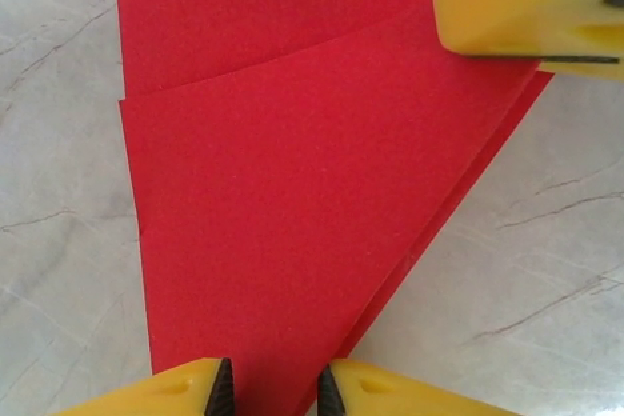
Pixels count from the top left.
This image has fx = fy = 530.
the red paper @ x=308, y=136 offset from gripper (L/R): Right by 0.7cm
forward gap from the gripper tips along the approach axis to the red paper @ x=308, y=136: 3.0cm
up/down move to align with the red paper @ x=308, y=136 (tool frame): Up by 3.6cm
